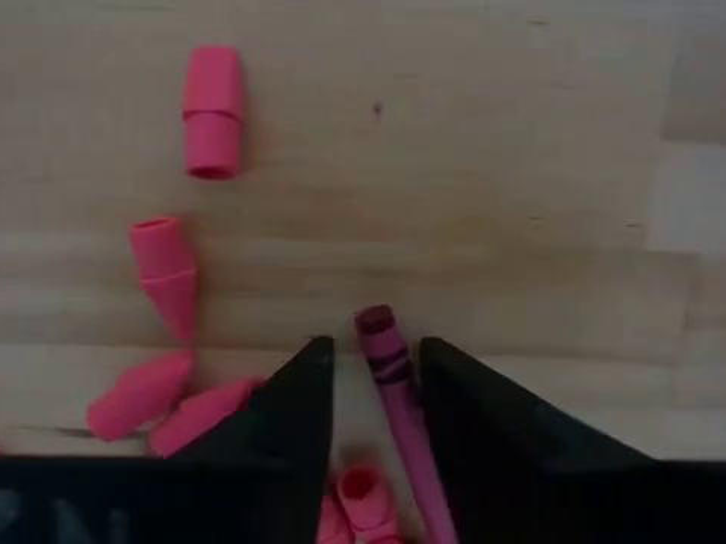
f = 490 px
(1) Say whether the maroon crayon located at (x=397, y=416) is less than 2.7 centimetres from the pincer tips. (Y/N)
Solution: Y
